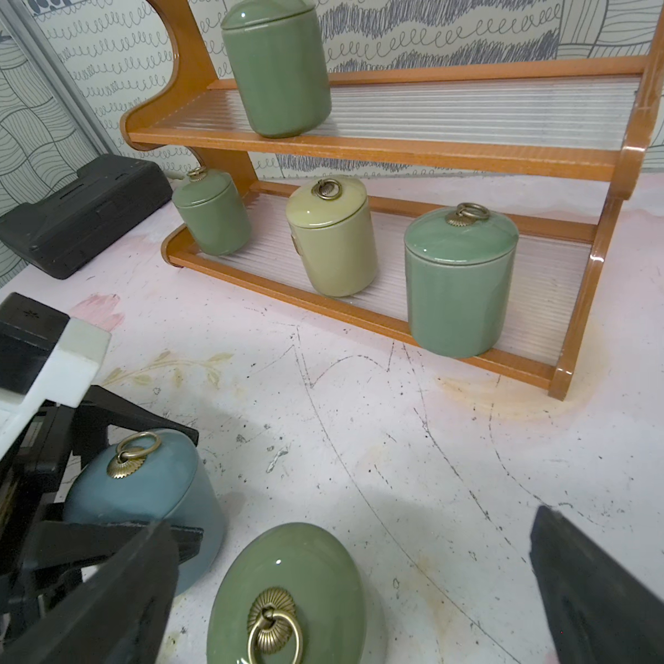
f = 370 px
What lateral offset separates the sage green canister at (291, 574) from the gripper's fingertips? 0.029 metres left, approximately.
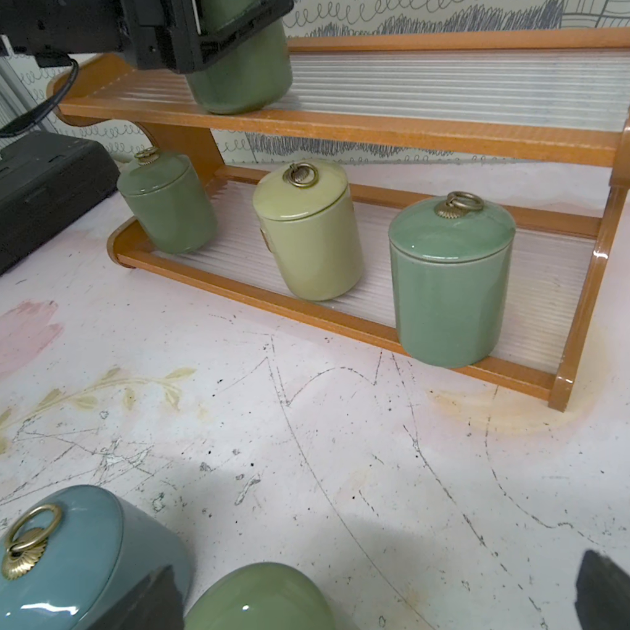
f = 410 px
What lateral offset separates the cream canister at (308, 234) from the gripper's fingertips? 0.055 metres left, approximately.
